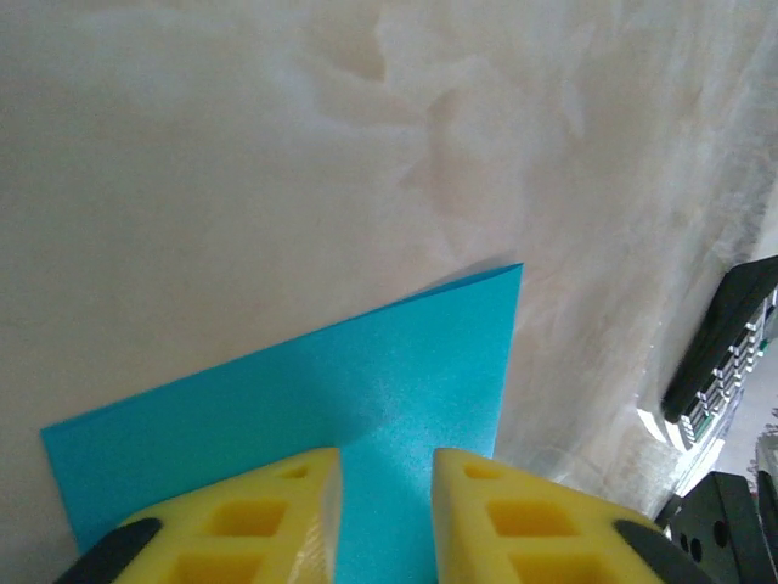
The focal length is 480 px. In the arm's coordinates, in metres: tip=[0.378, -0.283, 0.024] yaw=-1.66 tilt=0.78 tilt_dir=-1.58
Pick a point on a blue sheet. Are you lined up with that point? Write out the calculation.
Blue sheet: at (398, 382)
Spot straight below the gripper: (360, 452)
Offset right in the picture ≈ 0.011 m
Offset up in the picture ≈ 0.013 m
Picture right, in the arm's axes = (cos(yaw), sin(yaw)) = (cos(-1.66), sin(-1.66)) = (-0.089, -0.996)
Picture up, in the arm's axes = (-sin(yaw), cos(yaw)) = (0.996, -0.089)
Move = offset right * picture right + offset up * picture up = 0.011 * (-0.089, -0.996) + 0.013 * (0.996, -0.089) = (0.012, -0.012) m
Goal = tip + move = (0.378, -0.283) + (0.012, -0.012) = (0.390, -0.295) m
Distance to move = sqrt(0.012^2 + (-0.012)^2) = 0.017 m
Lined up (within 0.02 m)? 0.017 < 0.02, so yes
